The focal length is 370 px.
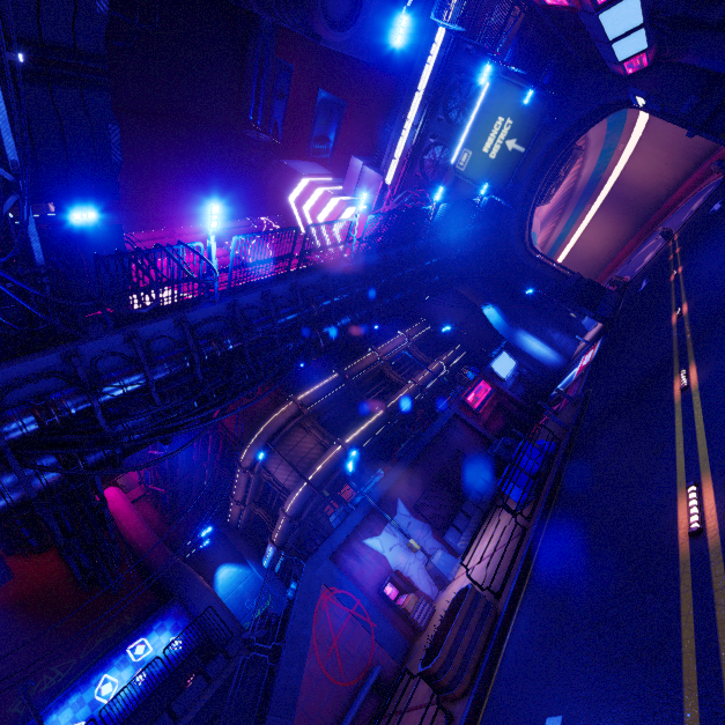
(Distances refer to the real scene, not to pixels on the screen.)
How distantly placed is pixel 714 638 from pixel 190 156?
70.3m

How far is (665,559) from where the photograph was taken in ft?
18.9

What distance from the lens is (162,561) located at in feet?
81.6

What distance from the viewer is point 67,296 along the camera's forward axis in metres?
15.7

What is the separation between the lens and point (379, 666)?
1181 centimetres

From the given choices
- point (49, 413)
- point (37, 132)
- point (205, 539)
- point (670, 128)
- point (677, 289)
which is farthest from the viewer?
point (670, 128)

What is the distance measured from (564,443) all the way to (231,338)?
1322 centimetres

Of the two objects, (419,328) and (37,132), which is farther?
(419,328)

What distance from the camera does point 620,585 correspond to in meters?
6.22

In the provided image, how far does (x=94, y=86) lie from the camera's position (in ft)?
39.6

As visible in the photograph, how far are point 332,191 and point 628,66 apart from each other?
2964 centimetres

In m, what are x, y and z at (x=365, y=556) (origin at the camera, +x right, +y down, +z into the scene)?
(0.14, 7.97, 15.17)

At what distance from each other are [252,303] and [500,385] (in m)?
19.2

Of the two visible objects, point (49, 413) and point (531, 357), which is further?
point (531, 357)

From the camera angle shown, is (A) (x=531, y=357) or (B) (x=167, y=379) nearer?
(B) (x=167, y=379)

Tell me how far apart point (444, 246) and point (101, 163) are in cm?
2073

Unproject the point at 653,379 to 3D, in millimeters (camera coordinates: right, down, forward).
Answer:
(9081, 540, 11488)

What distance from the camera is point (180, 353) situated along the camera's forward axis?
12.0 metres

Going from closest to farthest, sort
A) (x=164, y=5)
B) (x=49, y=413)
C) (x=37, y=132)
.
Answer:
(x=49, y=413) < (x=37, y=132) < (x=164, y=5)

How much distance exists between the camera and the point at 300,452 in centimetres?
2517

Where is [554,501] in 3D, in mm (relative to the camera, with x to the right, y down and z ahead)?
(6026, 4356, 11582)

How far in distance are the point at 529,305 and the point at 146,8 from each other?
2470 inches

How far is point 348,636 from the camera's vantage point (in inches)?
503
